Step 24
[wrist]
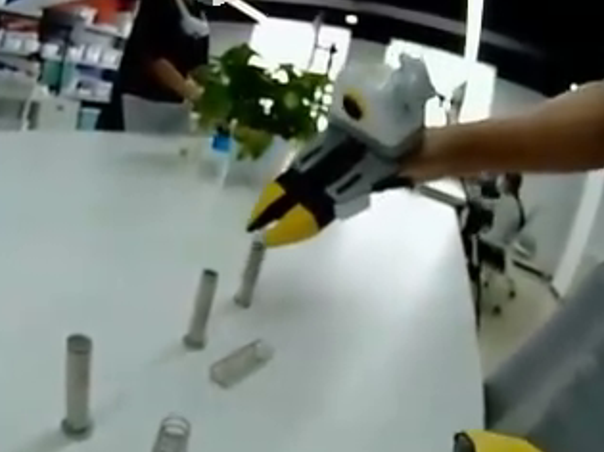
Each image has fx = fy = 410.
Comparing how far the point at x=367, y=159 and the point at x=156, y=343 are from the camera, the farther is the point at x=367, y=159.
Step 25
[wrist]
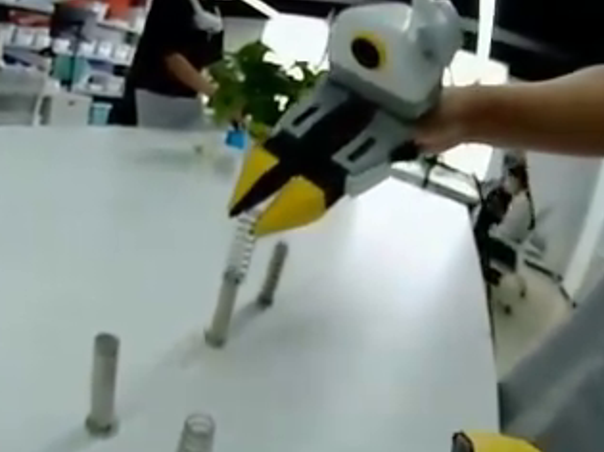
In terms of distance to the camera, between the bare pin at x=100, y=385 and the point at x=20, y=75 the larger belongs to the point at x=20, y=75.
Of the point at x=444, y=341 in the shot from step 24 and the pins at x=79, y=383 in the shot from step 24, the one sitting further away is the point at x=444, y=341 in the shot from step 24.
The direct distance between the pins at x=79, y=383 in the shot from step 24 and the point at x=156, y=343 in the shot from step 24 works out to 11 cm.
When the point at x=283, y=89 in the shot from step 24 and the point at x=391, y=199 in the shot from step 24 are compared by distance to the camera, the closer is the point at x=283, y=89 in the shot from step 24.
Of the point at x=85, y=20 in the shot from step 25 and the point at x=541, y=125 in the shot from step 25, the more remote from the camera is the point at x=85, y=20 in the shot from step 25.
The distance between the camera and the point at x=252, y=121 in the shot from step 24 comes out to 91 cm.
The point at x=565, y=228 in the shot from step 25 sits 413 cm from the camera.
